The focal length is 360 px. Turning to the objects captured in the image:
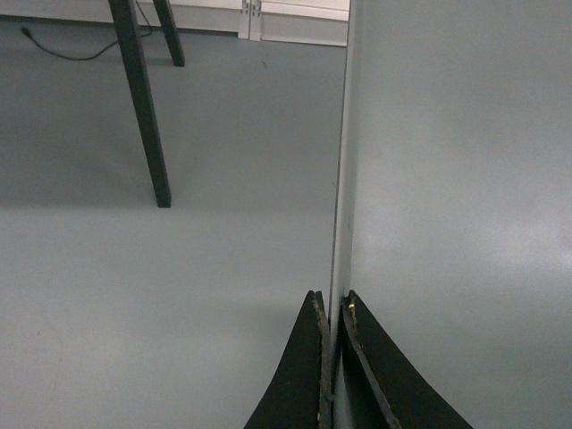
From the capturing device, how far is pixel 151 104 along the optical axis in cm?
81.3

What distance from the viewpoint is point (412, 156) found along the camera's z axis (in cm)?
12.1

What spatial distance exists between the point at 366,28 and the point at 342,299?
0.342ft

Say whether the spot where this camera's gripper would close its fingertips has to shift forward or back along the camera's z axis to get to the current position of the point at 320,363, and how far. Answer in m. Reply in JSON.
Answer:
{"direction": "back", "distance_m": 0.027}

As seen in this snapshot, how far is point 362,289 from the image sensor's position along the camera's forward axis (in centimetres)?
10.5

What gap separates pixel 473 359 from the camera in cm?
10.2

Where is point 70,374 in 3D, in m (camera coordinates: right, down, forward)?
(-0.522, 0.353, 0.833)

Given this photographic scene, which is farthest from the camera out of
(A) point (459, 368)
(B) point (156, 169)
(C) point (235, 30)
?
(C) point (235, 30)

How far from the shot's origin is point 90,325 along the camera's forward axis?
883 millimetres

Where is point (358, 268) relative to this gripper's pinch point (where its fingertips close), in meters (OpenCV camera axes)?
(0.010, -0.009, 0.007)

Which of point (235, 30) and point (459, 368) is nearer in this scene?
point (459, 368)

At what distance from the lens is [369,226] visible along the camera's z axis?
11.1 cm

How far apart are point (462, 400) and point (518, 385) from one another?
0.70 inches

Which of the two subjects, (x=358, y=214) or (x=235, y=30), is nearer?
(x=358, y=214)

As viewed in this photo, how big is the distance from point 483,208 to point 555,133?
0.149 feet

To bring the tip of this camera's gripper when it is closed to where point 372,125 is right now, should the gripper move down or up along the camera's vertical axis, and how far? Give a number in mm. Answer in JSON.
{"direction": "up", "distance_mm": 56}

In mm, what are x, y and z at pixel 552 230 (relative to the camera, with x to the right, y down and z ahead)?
(85, 2, 118)

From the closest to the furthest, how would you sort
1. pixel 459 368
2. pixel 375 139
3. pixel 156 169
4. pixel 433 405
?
pixel 433 405 < pixel 459 368 < pixel 375 139 < pixel 156 169

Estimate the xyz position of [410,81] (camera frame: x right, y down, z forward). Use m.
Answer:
(0.042, -0.051, 0.130)

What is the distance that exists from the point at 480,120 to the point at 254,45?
1.350 meters

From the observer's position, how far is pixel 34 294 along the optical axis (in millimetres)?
901

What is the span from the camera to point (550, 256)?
114mm

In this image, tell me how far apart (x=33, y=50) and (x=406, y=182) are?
1579 millimetres

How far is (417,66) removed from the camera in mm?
133

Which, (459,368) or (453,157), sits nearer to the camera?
(459,368)

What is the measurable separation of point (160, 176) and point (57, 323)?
1.436 feet

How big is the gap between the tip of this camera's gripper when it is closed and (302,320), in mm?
18
